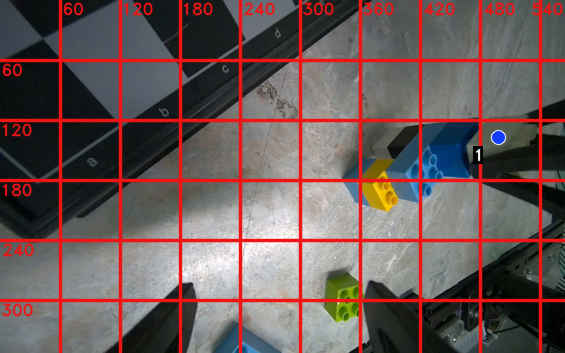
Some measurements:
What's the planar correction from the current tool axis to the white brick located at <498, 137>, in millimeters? Right 157 mm; up 50 mm
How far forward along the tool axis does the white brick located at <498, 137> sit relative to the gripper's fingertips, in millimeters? 76 mm
